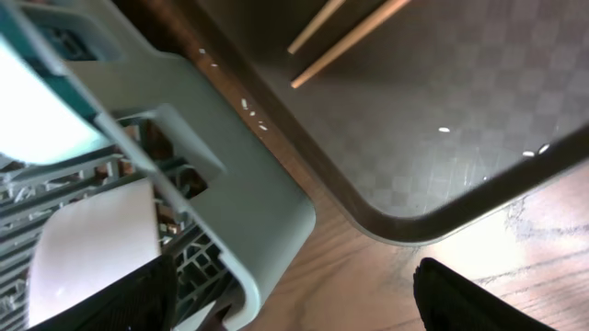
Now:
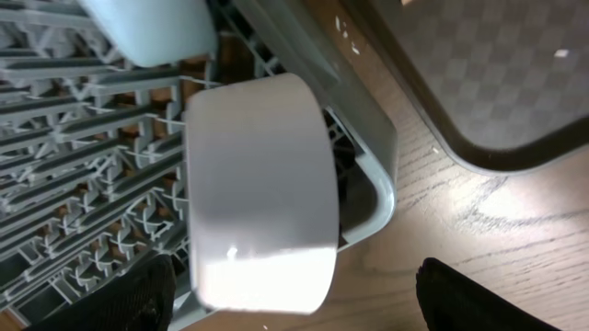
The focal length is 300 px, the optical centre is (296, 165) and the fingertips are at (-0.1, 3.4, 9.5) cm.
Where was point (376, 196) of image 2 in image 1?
[243, 290]
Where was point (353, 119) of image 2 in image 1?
[221, 218]
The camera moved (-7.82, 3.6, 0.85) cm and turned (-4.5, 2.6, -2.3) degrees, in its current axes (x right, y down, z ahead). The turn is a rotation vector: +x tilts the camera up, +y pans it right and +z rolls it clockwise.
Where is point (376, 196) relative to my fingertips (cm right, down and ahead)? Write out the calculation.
In image 1: (243, 290)
Lens distortion: small
With the camera's turn undone = (243, 290) rotated by (4.5, -2.6, 2.3) degrees = (226, 262)
Shift in x = 226 - 376 = -150 px
Pixels from centre = 226 - 296 = -70 px
Depth = (focal length * move right - pixels from centre * move ahead) / shift = (300 * (-7.82) - (-70) * 0.85) / (-150) = (-2346 - (-59.5)) / (-150) = -2286.5 / (-150) = 15.2 cm
Right of the camera = (x - centre x) * depth / focal length = (376 - 296) * 15.2 / 300 = 4.1 cm
Down from the camera = (y - centre y) * depth / focal length = (196 - 165) * 15.2 / 300 = 1.6 cm
From the fingertips = (right, down, depth) - fingertips = (4.1, 1.6, 15.2) - (-0.1, 3.4, 9.5) = (4.2, -1.8, 5.7) cm
Between the fingers? no
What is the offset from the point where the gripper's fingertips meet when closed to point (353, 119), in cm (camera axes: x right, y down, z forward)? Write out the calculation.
In image 1: (221, 218)
Lens distortion: small
With the camera's turn undone = (221, 218) rotated by (4.5, -2.6, 2.3) degrees = (206, 191)
Shift in x = 206 - 353 = -147 px
Pixels from centre = 206 - 296 = -90 px
Depth = (focal length * move right - pixels from centre * move ahead) / shift = (300 * (-7.82) - (-90) * 0.85) / (-147) = (-2346 - (-76.5)) / (-147) = -2269.5 / (-147) = 15.4 cm
Right of the camera = (x - centre x) * depth / focal length = (353 - 296) * 15.4 / 300 = 2.9 cm
Down from the camera = (y - centre y) * depth / focal length = (119 - 165) * 15.4 / 300 = -2.4 cm
From the fingertips = (right, down, depth) - fingertips = (2.9, -2.4, 15.4) - (-0.1, 3.4, 9.5) = (3.0, -5.8, 5.9) cm
Between the fingers? no
